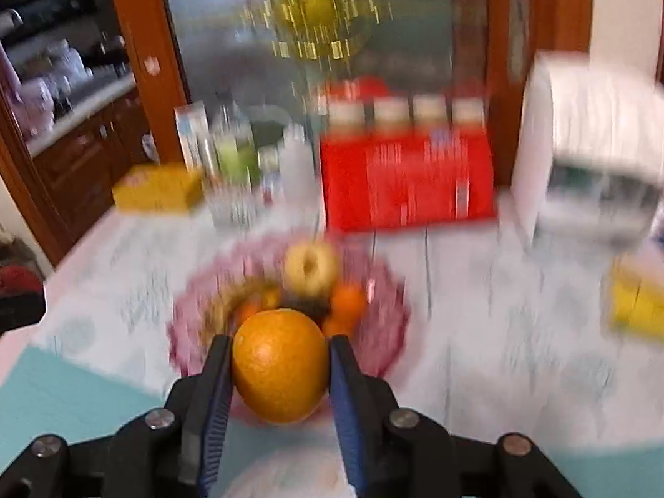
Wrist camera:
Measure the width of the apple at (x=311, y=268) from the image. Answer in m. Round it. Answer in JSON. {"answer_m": 0.07}
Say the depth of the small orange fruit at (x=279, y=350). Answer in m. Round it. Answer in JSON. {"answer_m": 0.11}
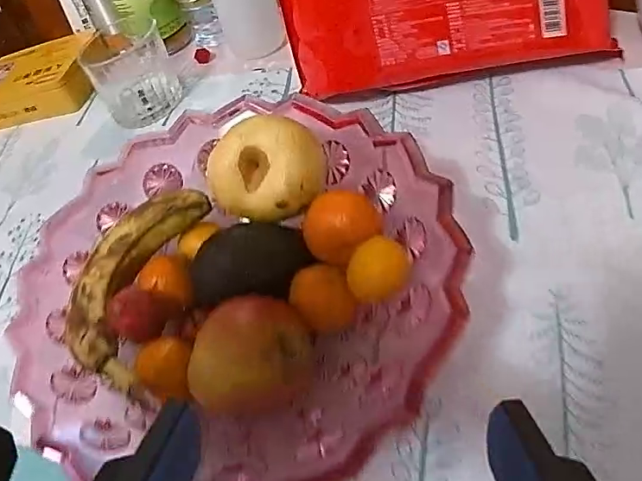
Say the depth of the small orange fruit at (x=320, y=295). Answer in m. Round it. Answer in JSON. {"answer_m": 0.29}
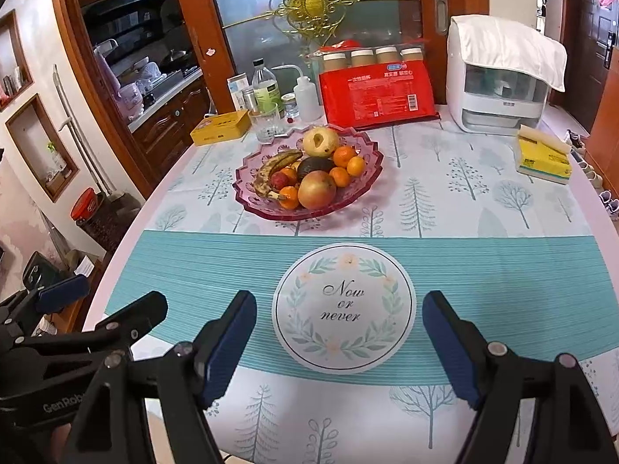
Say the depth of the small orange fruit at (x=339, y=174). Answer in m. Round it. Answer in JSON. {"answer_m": 0.48}
